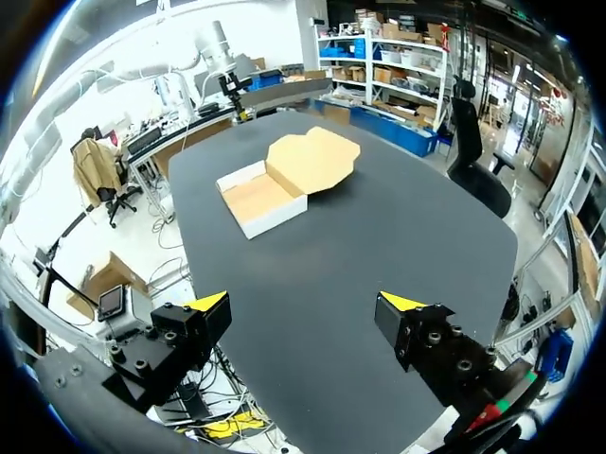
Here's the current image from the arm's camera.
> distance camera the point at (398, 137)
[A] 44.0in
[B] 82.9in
B
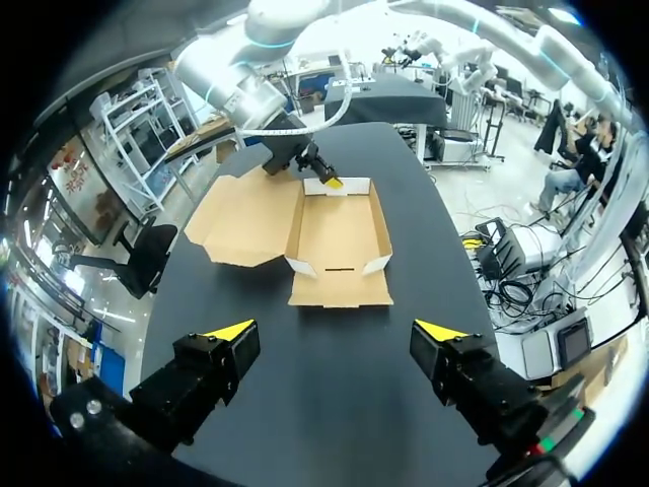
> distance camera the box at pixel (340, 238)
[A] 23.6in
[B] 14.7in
B
